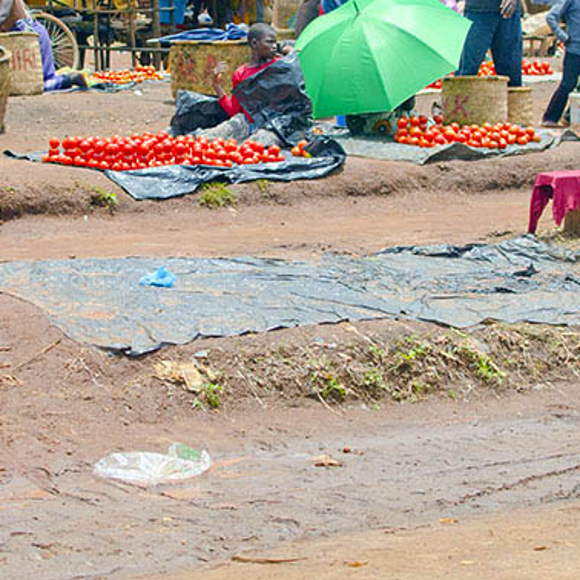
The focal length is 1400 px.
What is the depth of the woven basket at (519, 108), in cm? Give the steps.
Edge pixels: (522, 85), (522, 125)
Real size ≈ 34.7 cm
Apparent size = 125 − 85 = 40 px
Distance = focal length × real size / apparent size = 1400 × 34.7 / 40 = 1214.5 cm
